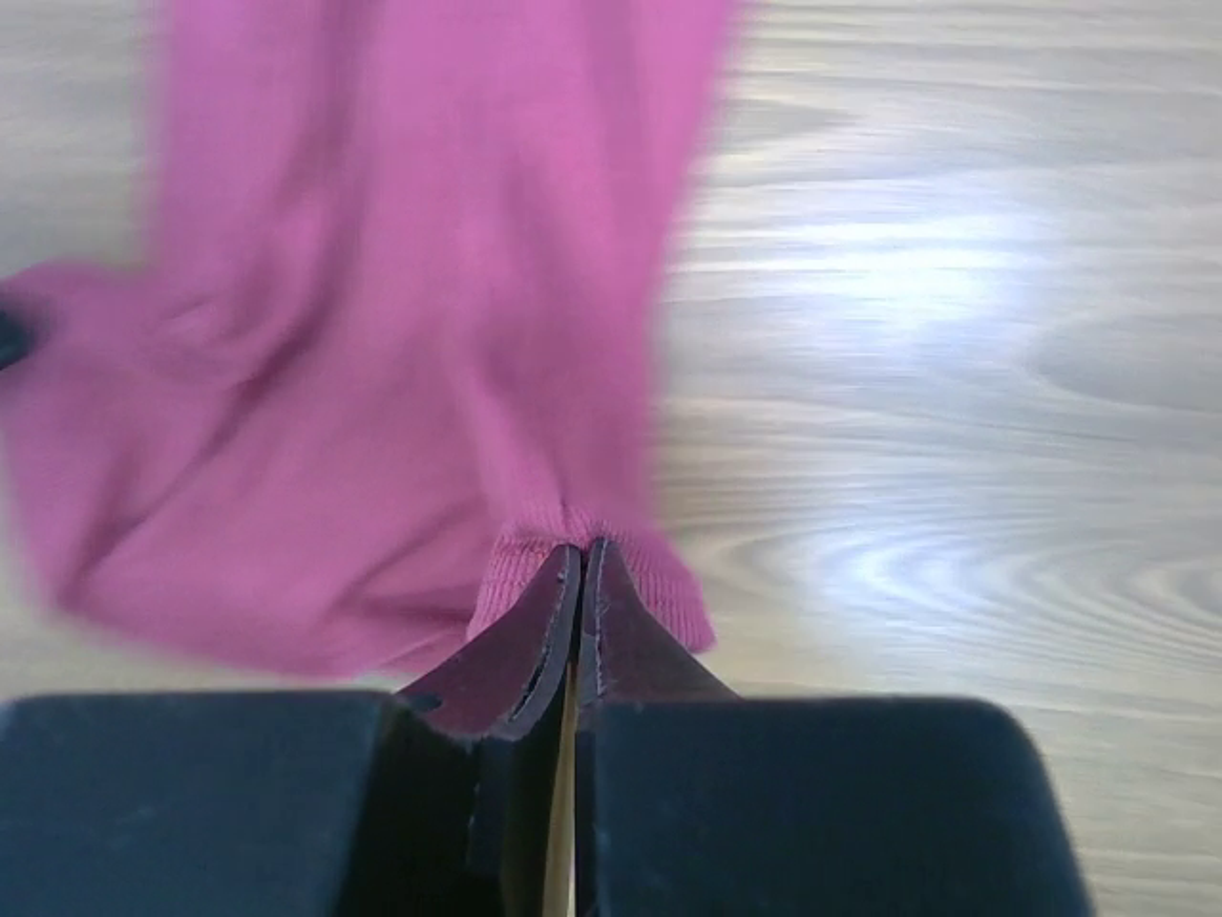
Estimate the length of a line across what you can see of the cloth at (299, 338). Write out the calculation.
Real size ≈ 19.0 cm
Endpoints: (41, 338), (648, 338)
Size in pixels = 648 − 41 = 607 px
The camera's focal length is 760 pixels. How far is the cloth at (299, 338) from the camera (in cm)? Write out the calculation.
Distance = focal length × real size / size in pixels = 760 × 19.0 / 607 = 23.8 cm
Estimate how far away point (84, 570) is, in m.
0.245
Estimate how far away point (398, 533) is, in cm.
24.3
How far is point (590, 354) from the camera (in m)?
0.229
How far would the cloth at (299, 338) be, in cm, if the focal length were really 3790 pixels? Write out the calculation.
Distance = focal length × real size / size in pixels = 3790 × 19.0 / 607 = 118.6 cm
